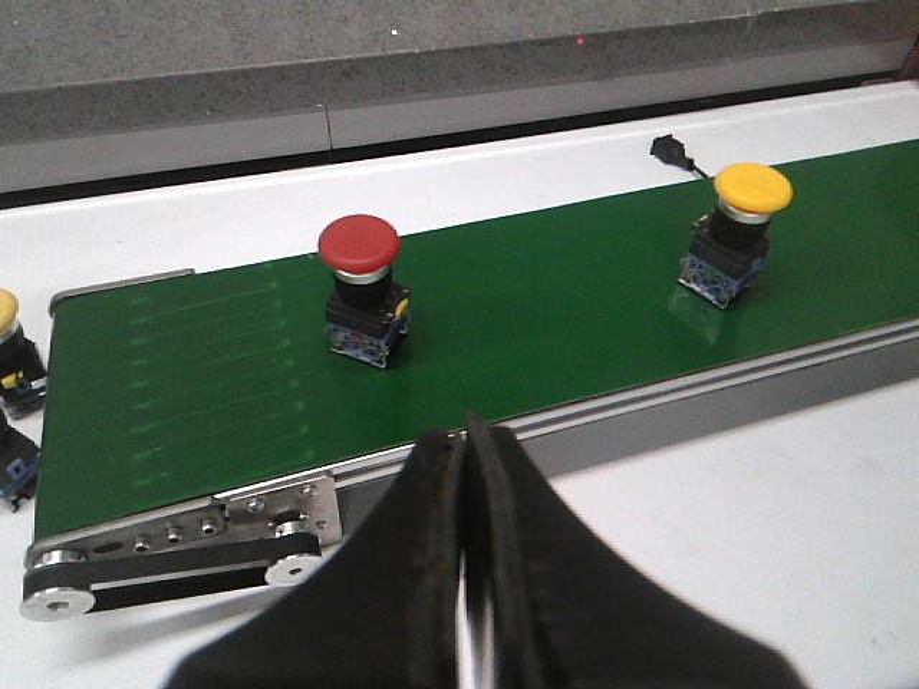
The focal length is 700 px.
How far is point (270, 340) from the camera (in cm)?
38.1
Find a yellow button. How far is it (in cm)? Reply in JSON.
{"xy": [751, 187], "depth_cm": 36.2}
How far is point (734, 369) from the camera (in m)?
0.38
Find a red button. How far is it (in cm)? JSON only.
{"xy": [359, 244], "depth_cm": 32.0}
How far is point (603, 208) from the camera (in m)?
0.46
